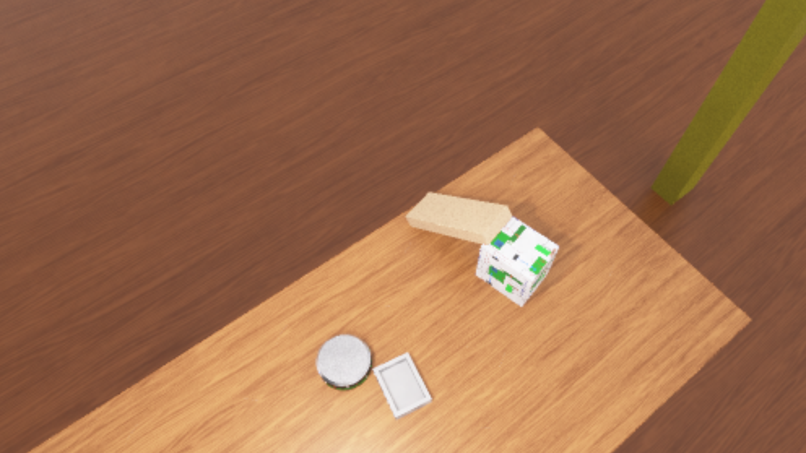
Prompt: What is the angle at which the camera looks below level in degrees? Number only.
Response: 59

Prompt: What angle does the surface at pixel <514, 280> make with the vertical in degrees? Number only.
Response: 1

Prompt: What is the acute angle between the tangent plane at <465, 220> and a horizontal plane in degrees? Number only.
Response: 34

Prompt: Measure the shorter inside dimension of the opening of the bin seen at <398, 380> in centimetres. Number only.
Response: 4.8

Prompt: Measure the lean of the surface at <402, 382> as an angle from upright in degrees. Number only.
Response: 90

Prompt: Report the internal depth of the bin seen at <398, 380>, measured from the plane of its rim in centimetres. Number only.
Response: 1.5

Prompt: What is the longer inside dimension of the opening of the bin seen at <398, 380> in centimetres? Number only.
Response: 7.1

